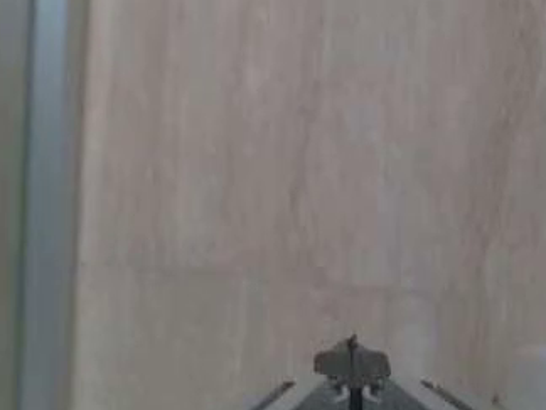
The camera's distance to the spot at pixel column 95, row 86 comes out to 47.2 cm.
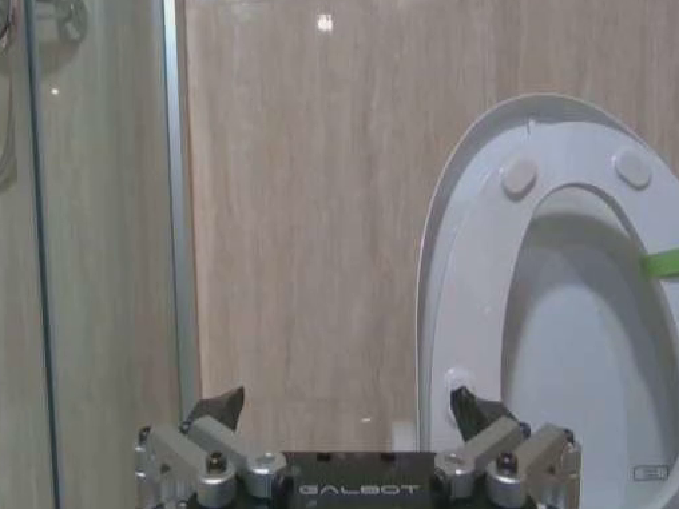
The camera's distance to the raised seat seen at column 595, row 315 comes out to 57.9 cm.
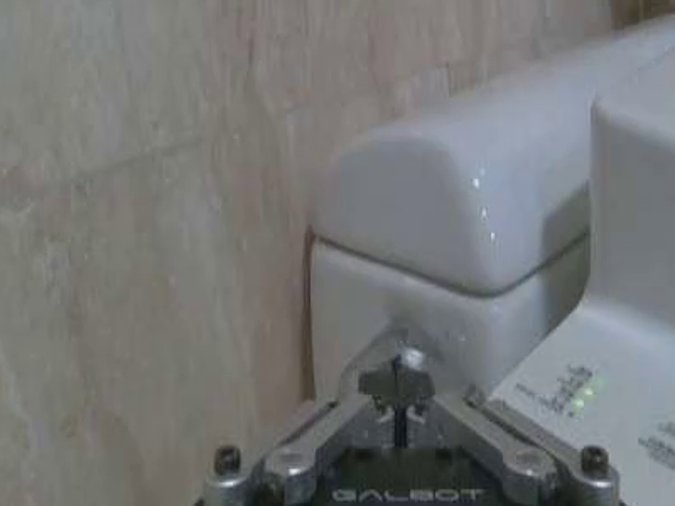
The camera's distance to the white tank seen at column 503, row 196 comes out to 27.3 cm.
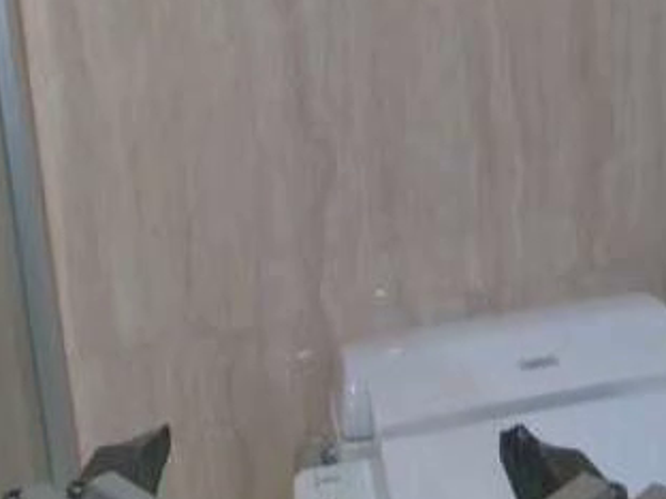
The camera's distance to the spot at pixel column 141, row 259 comes out to 95.7 cm.
